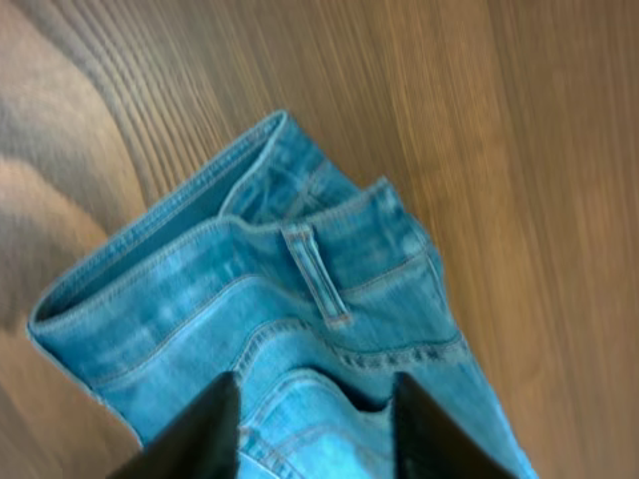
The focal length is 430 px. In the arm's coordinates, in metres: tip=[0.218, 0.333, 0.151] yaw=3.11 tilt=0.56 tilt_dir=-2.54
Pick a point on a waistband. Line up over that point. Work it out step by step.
Waistband: at (204, 244)
Where the gripper would land: (186, 266)
Gap right in the picture ≈ 0.010 m
Gap up in the picture ≈ 0.012 m
Picture right, in the arm's axes = (cos(yaw), sin(yaw)) = (cos(3.11), sin(3.11)) = (-1.000, 0.032)
Picture up, in the arm's axes = (-sin(yaw), cos(yaw)) = (-0.032, -1.000)
Move = gap right · picture right + gap up · picture up = 0.010 · (-1.000, 0.032) + 0.012 · (-0.032, -1.000) = (-0.010, -0.012) m
Goal = tip + move = (0.218, 0.333) + (-0.010, -0.012) = (0.208, 0.321) m
Length of the move = √((-0.010)² + (-0.012)²) = 0.016 m
Lined up to begin with (within 0.02 m)? 0.016 < 0.02, so yes
